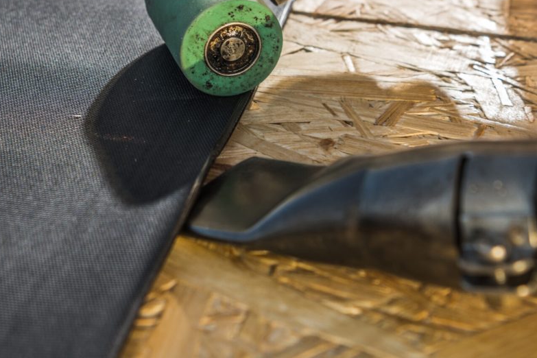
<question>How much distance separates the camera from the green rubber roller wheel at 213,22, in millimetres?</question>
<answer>~308 millimetres</answer>
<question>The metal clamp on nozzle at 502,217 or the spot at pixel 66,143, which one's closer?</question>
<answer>The metal clamp on nozzle at 502,217</answer>
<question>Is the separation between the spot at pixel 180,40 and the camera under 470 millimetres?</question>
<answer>Yes</answer>
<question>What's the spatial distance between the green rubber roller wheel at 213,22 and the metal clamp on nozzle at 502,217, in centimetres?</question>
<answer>~9.6 centimetres</answer>
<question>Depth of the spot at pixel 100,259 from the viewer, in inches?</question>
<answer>~11.0 inches</answer>
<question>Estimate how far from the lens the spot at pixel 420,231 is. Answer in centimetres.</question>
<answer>~26.1 centimetres</answer>
